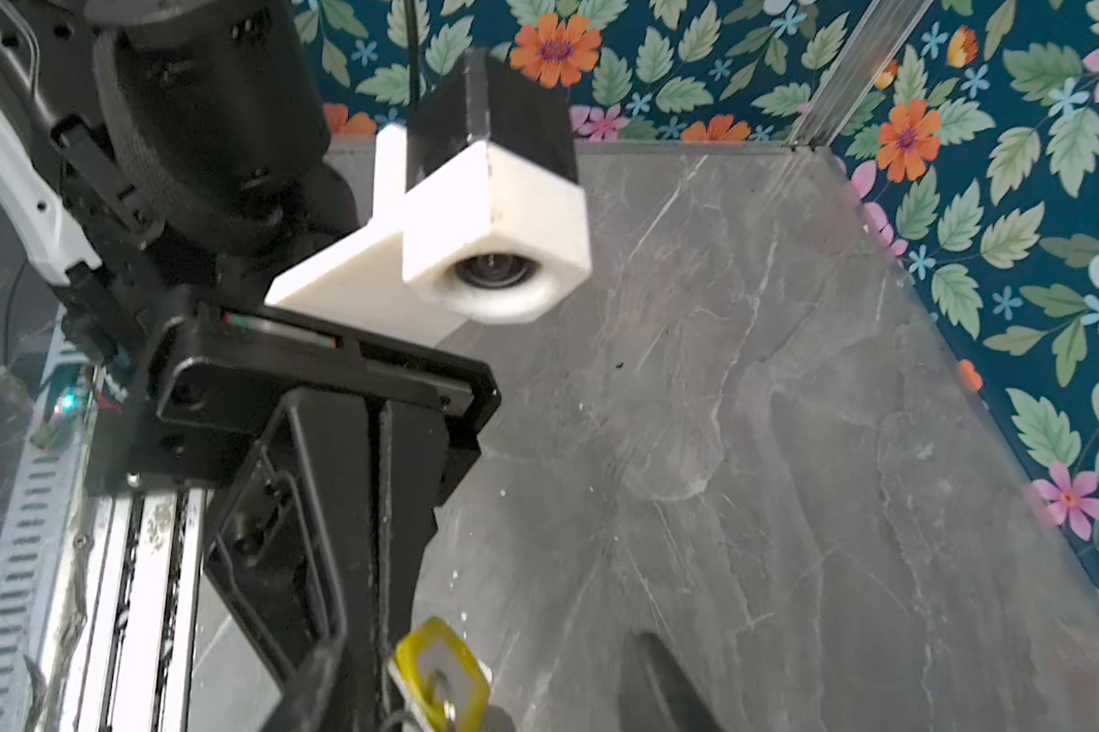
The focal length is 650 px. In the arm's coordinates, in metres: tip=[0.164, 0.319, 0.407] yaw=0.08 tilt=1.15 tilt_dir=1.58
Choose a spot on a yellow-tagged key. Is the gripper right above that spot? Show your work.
Yellow-tagged key: pixel (438, 667)
Going straight down, the gripper lands at: (441, 721)
Error right in the picture: about 0.000 m
Error up in the picture: about 0.010 m
Picture right, in the arm's axes = (cos(yaw), sin(yaw)) = (cos(0.08), sin(0.08)) = (0.997, 0.080)
Picture up, in the arm's axes = (-sin(yaw), cos(yaw)) = (-0.080, 0.997)
Move = error right * picture right + error up * picture up = 0.000 * (0.997, 0.080) + 0.010 * (-0.080, 0.997) = (-0.001, 0.010) m
Target = tip + move = (0.164, 0.319) + (-0.001, 0.010) = (0.163, 0.329) m
Length of the move = sqrt((-0.001)^2 + 0.010^2) = 0.010 m
Lined up (within 0.02 m)? 0.010 < 0.02, so yes
